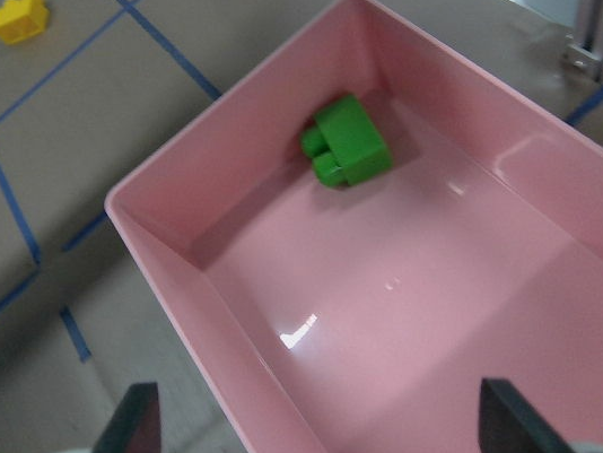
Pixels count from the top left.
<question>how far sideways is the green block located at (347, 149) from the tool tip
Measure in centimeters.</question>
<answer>right 4.1 centimeters</answer>
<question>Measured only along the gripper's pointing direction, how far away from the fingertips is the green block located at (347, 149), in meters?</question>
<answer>0.258 meters</answer>
